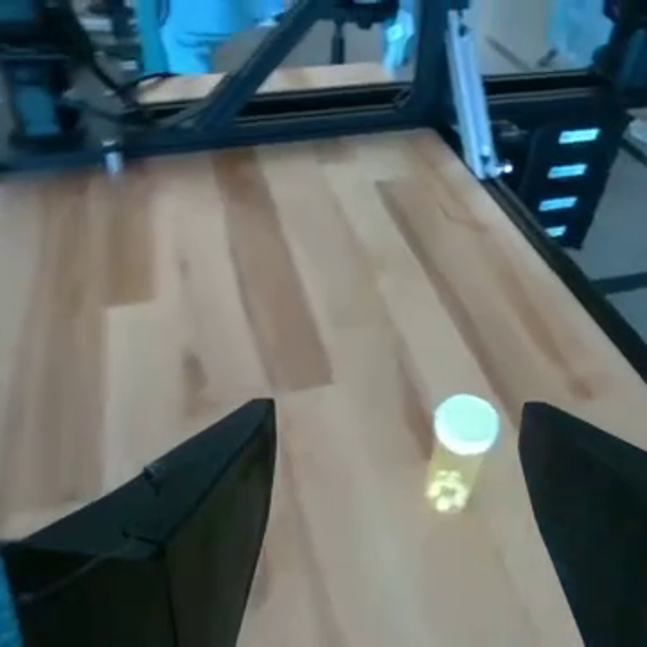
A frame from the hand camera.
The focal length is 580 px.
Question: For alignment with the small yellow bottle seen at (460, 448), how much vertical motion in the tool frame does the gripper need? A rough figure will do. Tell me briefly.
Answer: A correction of 8 centimetres down.

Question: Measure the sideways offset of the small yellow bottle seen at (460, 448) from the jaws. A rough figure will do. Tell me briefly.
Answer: It's 3 centimetres right.

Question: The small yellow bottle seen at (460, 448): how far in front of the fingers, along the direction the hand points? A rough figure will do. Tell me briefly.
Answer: 12 centimetres along the approach axis.

